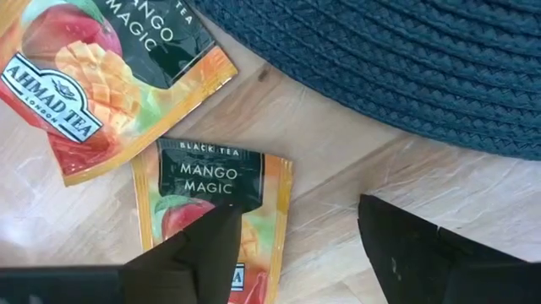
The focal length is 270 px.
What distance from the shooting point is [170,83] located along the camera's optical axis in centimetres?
8.6

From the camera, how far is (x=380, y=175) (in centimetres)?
8.5

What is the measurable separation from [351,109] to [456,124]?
1.15 inches

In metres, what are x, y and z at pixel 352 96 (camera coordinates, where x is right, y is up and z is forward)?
(0.023, 0.017, 0.078)

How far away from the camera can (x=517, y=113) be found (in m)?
0.073

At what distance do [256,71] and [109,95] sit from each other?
5.1 centimetres

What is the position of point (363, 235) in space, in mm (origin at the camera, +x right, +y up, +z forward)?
(33, -29, 98)

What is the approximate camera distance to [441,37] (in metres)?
0.069

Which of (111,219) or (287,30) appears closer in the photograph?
(287,30)

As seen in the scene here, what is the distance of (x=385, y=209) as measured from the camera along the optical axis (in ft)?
0.283

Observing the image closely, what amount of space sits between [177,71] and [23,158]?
0.265 feet

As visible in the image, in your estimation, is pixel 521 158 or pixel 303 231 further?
pixel 303 231

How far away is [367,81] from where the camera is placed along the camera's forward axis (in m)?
0.075

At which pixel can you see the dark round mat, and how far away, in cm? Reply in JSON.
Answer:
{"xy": [397, 77], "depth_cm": 7.4}

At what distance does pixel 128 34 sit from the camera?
8.3 cm

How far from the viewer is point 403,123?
7.8 cm

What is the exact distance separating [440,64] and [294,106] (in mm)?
40

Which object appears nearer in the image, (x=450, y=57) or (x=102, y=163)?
(x=450, y=57)

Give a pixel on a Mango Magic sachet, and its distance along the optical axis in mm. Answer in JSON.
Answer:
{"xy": [212, 181], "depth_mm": 98}
